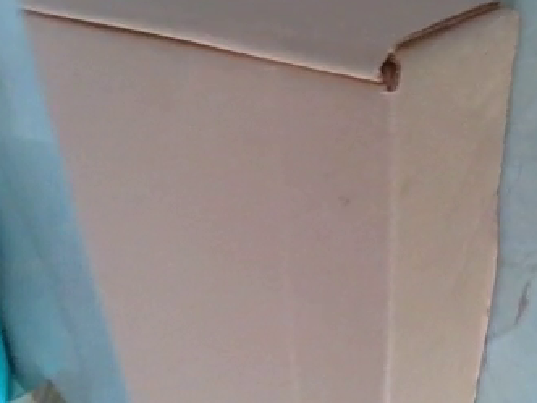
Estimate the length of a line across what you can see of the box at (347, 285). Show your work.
Real span ≈ 11.0 cm
Edges: (91, 262), (491, 299)
Apparent span = √((491 − 91)² + (299 − 262)²) = 402 px
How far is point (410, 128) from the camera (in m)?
0.104
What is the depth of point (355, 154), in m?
0.105
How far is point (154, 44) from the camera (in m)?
0.123
